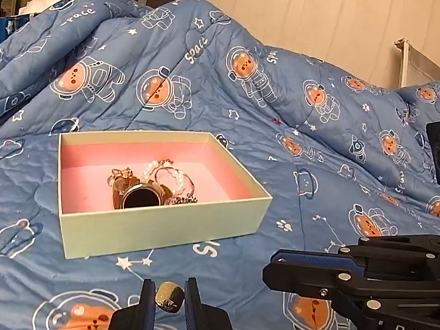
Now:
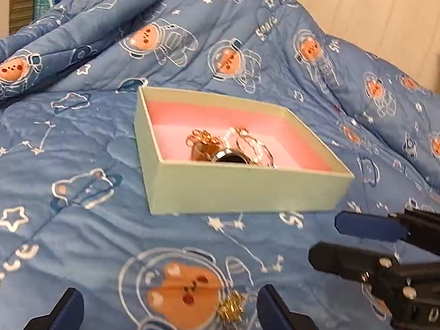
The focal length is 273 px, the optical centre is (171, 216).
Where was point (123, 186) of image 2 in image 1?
[43, 234]
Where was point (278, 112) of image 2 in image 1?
[202, 139]
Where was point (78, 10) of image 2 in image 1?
[15, 52]
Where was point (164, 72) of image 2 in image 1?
[94, 109]
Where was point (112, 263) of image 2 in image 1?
[28, 307]
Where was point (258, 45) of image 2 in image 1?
[188, 69]
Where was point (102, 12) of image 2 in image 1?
[32, 56]
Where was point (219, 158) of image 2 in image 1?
[127, 197]
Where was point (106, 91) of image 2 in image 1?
[40, 134]
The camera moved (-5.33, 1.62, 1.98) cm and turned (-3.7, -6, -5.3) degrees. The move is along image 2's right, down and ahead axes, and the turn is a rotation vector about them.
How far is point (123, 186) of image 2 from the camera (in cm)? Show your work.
Match in image 1: (43, 234)
Lens distortion: too large to triangulate
Depth ~ 22.3 cm
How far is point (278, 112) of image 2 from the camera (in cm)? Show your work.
Match in image 1: (202, 139)
Lens distortion: too large to triangulate
Depth ~ 32.6 cm
